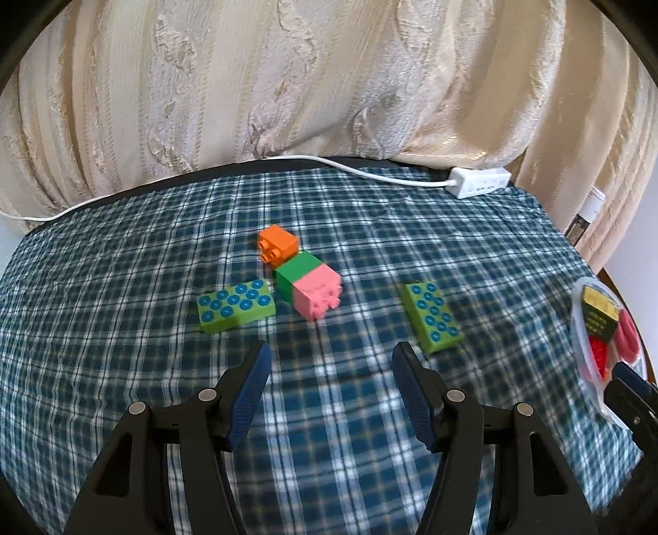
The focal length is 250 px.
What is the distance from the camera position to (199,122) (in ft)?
0.94

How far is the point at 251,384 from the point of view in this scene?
86 mm

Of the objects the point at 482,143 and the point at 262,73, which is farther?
the point at 482,143

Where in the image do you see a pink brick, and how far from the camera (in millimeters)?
(319, 297), 180 millimeters

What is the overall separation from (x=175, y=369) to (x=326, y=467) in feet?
0.41

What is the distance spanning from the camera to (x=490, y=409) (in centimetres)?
6.5

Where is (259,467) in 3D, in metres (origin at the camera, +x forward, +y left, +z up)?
(0.120, 0.043, -0.116)

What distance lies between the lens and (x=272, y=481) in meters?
0.11

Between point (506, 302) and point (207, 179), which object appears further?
point (207, 179)

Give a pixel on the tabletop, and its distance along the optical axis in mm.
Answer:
(123, 371), 144 mm

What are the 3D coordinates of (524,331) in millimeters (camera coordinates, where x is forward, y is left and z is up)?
(195, -195, -52)

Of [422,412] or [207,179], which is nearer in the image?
[422,412]

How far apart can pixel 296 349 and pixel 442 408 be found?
12.5cm

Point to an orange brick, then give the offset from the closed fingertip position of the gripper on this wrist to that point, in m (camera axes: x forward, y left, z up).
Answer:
[278,244], offset (0.074, 0.042, 0.063)

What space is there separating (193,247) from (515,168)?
65.1 cm

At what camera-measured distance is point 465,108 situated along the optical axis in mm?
326

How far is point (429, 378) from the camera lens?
84mm

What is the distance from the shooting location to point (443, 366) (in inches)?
6.82

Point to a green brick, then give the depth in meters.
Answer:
[297,270], 0.187 meters

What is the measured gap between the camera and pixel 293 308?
0.658 feet

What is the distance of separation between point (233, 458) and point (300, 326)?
0.362 feet
